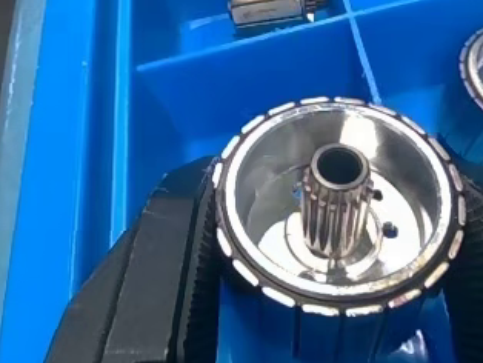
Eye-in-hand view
Operator: Planning a pinch grasp: is the small shiny silver metal roller narrower than the 0.65 inches finger gap? Return a boolean.
Robot: false
